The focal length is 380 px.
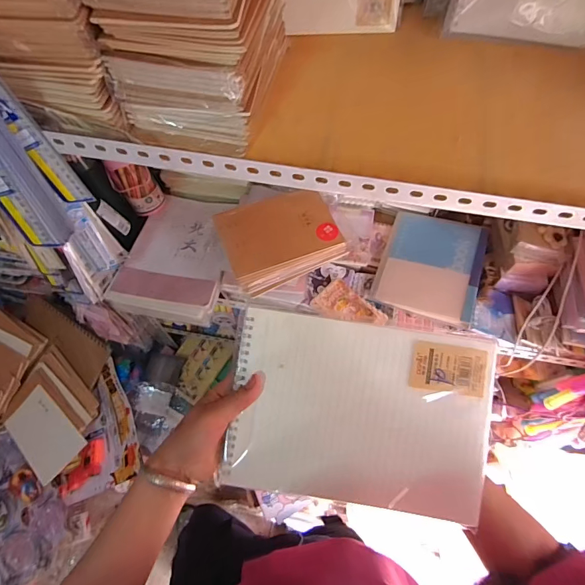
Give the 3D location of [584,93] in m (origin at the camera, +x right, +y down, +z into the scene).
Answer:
(0.361, -0.245, 0.469)

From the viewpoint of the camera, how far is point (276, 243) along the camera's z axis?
2.252ft

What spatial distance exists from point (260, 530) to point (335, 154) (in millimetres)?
1240

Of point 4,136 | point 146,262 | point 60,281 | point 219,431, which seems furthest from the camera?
point 146,262

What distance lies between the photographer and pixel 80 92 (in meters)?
0.41

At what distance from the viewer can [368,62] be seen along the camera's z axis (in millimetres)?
511

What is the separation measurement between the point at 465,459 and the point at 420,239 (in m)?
0.49

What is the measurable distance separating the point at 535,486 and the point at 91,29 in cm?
140.1

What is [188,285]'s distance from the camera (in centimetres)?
68.4

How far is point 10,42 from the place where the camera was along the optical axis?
14.53 inches

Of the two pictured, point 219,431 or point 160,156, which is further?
point 160,156

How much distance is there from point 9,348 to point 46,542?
490mm

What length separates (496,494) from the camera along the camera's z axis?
1.240 feet

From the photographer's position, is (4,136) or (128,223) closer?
(4,136)

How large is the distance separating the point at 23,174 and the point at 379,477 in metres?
0.51

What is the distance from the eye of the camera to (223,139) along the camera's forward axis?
1.416 feet

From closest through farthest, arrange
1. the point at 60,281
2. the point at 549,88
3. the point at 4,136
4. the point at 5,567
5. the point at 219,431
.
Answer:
the point at 219,431 → the point at 4,136 → the point at 549,88 → the point at 60,281 → the point at 5,567

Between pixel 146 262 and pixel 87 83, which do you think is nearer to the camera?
pixel 87 83

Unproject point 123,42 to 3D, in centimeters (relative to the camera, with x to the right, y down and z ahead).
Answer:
(-16.7, -24.7, 37.4)

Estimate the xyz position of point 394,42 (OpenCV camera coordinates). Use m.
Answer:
(0.141, -0.346, 0.524)

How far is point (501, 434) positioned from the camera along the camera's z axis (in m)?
1.00

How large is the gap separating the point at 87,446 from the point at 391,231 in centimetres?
90.6

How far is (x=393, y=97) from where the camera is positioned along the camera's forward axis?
487 millimetres
